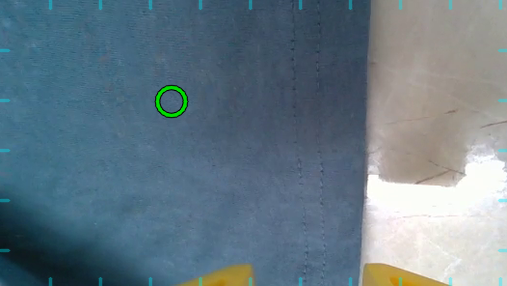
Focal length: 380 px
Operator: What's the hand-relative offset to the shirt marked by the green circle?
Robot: left: 0.040 meters, up: 0.033 meters and forward: 0.037 meters
